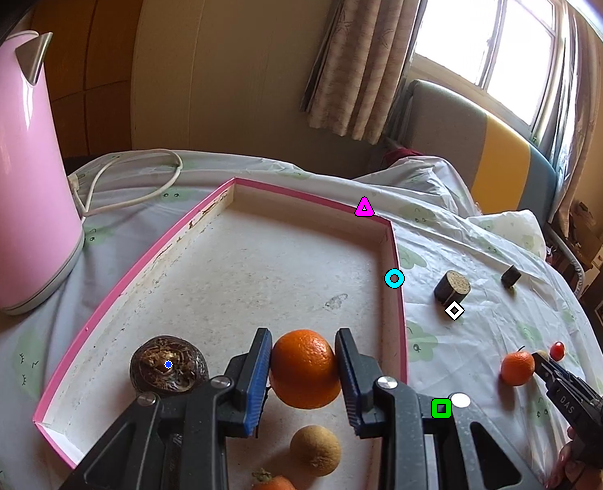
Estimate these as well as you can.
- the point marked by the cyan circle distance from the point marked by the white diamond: 103 mm
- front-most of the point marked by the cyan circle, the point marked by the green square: the point marked by the green square
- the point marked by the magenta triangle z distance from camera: 351 mm
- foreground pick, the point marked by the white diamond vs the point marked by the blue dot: the point marked by the blue dot
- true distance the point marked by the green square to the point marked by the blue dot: 125 mm
